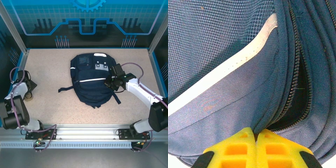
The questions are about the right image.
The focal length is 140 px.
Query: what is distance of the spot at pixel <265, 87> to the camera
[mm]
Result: approximately 94 mm
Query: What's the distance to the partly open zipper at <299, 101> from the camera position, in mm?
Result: approximately 102 mm
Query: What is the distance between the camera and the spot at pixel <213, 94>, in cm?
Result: approximately 11.8 cm
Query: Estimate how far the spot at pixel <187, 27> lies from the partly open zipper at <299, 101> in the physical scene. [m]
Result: approximately 0.113 m
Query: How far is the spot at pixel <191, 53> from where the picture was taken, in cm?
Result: approximately 12.4 cm
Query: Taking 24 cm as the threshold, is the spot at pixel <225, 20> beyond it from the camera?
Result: no
